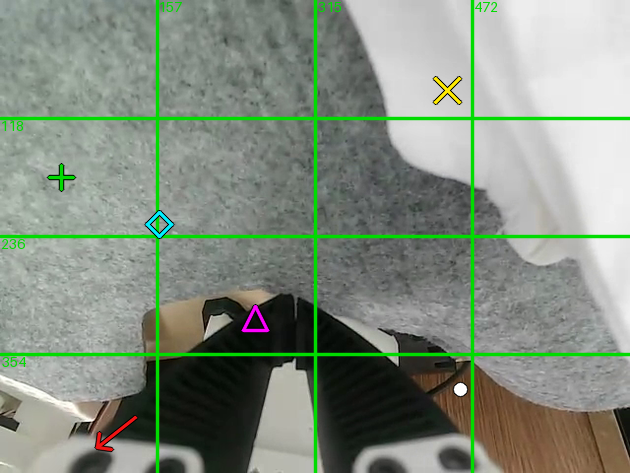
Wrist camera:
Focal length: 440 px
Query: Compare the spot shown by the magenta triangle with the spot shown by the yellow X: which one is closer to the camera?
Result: the spot shown by the yellow X
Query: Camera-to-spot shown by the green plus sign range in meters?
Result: 0.173 meters
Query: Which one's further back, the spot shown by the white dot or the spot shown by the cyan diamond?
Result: the spot shown by the white dot
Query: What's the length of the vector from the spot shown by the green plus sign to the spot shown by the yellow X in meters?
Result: 0.159 meters
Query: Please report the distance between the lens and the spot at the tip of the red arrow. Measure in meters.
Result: 0.073 meters
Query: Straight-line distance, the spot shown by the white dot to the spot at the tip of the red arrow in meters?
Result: 0.353 meters
